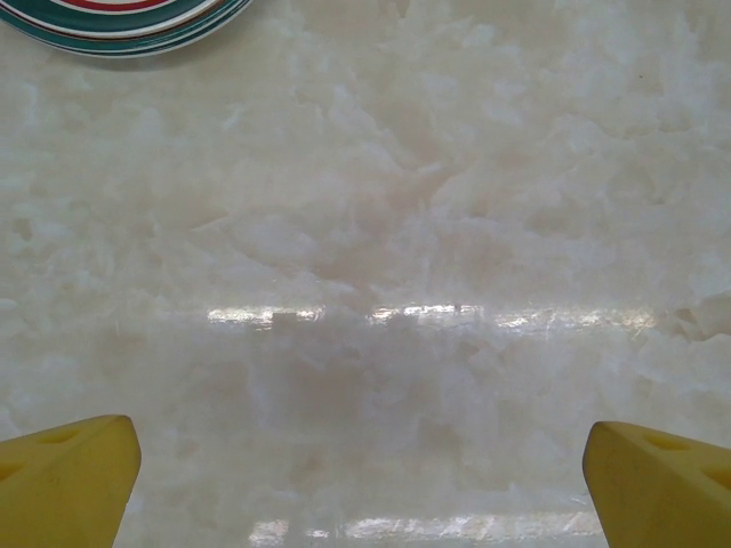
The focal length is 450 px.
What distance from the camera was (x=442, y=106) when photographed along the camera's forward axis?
0.264 m

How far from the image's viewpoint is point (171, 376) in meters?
0.256

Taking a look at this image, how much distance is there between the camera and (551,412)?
26.2 cm

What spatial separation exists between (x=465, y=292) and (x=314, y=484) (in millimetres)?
140

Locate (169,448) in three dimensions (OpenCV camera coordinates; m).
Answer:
(-0.107, 0.097, 0.254)

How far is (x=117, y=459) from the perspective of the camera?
88 millimetres

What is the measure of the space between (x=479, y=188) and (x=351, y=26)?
0.122 m

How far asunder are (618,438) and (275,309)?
7.87 inches

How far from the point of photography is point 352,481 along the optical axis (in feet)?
0.844

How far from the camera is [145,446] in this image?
0.254 m

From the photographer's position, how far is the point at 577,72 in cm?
26.8

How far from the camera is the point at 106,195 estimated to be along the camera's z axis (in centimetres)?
25.7

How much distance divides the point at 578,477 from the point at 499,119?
216mm

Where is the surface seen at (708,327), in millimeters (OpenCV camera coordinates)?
(210, 30, 266)
